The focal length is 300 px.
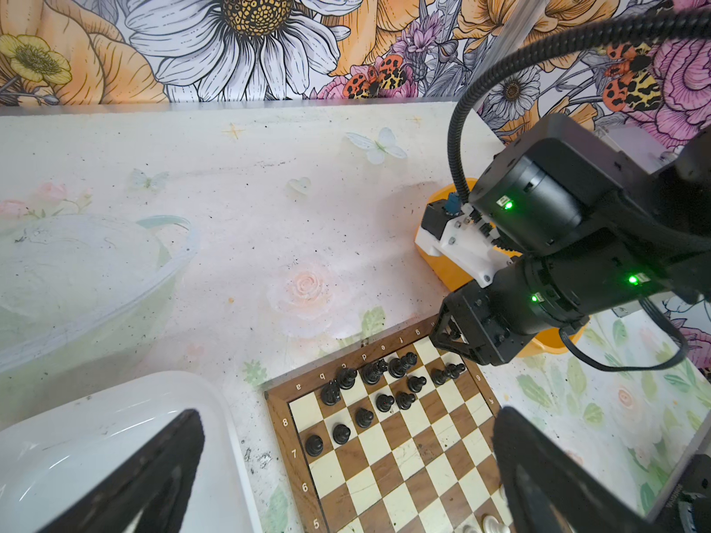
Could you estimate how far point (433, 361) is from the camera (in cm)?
35.6

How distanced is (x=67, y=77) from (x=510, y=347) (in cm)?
61.6

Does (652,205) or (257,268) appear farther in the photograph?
(257,268)

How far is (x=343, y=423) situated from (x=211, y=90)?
514 mm

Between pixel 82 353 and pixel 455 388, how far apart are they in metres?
0.375

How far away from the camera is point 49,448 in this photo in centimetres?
22.6

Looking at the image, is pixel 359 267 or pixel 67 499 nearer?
pixel 67 499

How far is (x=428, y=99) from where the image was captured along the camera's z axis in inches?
28.25

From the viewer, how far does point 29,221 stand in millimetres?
311

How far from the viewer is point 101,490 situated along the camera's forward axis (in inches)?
2.55

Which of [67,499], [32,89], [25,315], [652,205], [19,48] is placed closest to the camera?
[652,205]

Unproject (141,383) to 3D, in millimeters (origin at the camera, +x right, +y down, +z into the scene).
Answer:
(-158, 80, 221)

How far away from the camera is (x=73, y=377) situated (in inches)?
10.32

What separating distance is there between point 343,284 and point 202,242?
0.177 metres

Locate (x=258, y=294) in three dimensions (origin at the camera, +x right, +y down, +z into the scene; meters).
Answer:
(-0.113, 0.030, 0.348)

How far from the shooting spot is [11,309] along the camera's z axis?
271 mm

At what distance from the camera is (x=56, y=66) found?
376 millimetres

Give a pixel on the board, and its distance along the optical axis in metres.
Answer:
(400,456), 0.297 metres
